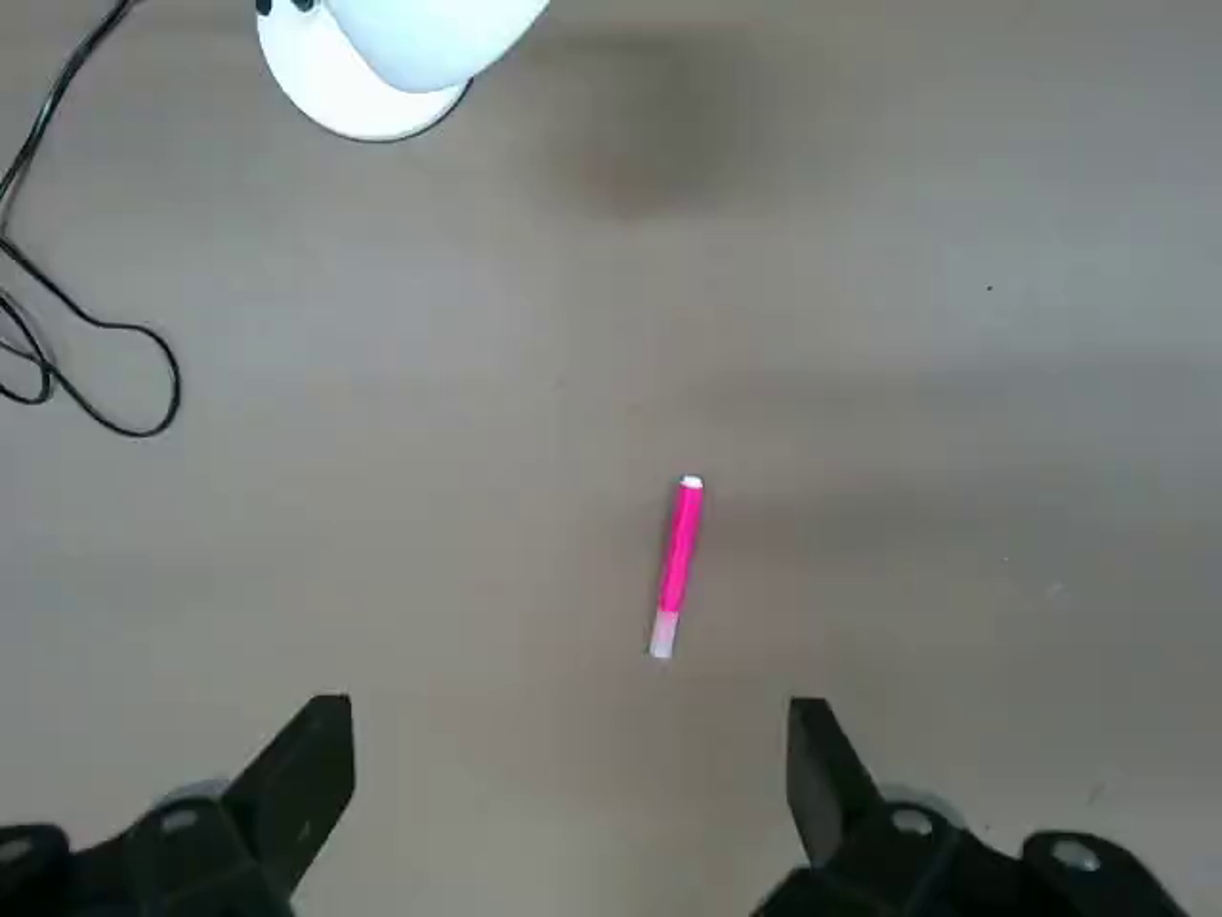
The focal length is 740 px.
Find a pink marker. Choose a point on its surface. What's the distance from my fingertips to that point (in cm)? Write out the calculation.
Where the fingertips would meet: pixel (575, 709), depth ≈ 15.6 cm
Pink marker: pixel (678, 568), depth ≈ 52.1 cm
Ahead = object depth - fingertip depth = 52.1 - 15.6 = 36.5 cm
Right of the fingertips ≈ 5.3 cm
Down from the fingertips ≈ 1.9 cm
Distance = √(ahead² + right² + down²) = √(36.5² + 5.3² + 1.9²) = 36.9 cm
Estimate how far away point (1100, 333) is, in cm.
51.0
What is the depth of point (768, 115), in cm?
48.5
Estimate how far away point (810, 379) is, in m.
0.512
